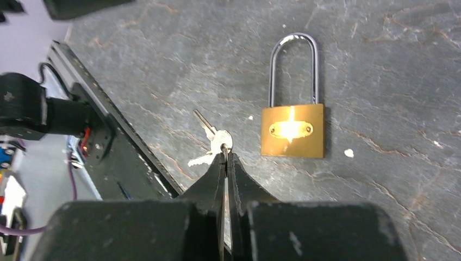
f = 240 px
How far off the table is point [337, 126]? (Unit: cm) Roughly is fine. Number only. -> 0
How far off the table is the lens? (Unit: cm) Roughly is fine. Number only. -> 21
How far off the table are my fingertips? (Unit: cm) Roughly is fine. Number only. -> 9
